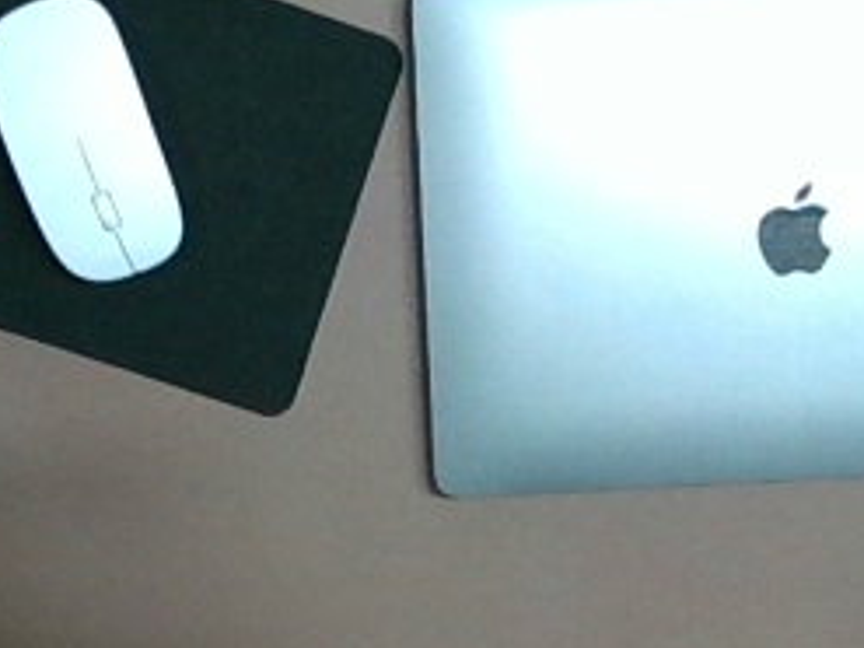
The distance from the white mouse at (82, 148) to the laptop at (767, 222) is twenty-eight centimetres.
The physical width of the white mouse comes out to five centimetres.
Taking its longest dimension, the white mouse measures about eleven centimetres.
